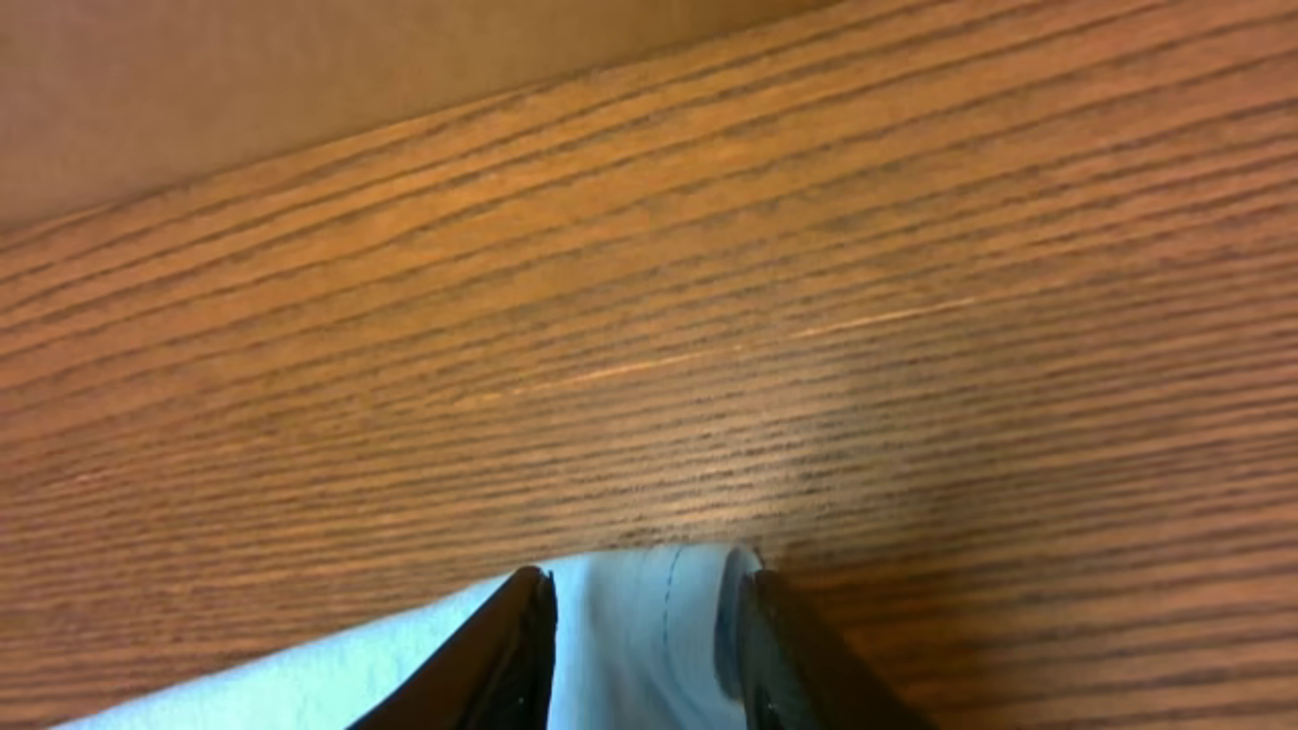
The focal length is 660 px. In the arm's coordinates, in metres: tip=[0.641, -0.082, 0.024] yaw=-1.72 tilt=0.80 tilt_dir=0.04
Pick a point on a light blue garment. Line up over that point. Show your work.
Light blue garment: pixel (645, 599)
Where the gripper would land: (667, 603)
Offset right in the image ~ -0.004 m
Offset up in the image ~ 0.000 m
Image right, in the arm's axes = (cos(yaw), sin(yaw)) = (cos(-1.72), sin(-1.72)) = (-0.149, -0.989)
Image up, in the arm's axes = (-sin(yaw), cos(yaw)) = (0.989, -0.149)
Move = offset right * image right + offset up * image up = -0.004 * (-0.149, -0.989) + 0.000 * (0.989, -0.149) = (0.001, 0.004) m
New position = tip + move = (0.641, -0.082) + (0.001, 0.004) = (0.642, -0.078) m
Distance to move = sqrt(0.001**2 + 0.004**2) = 0.004 m
Lined up already (within 0.02 m)? 0.004 < 0.02, so yes
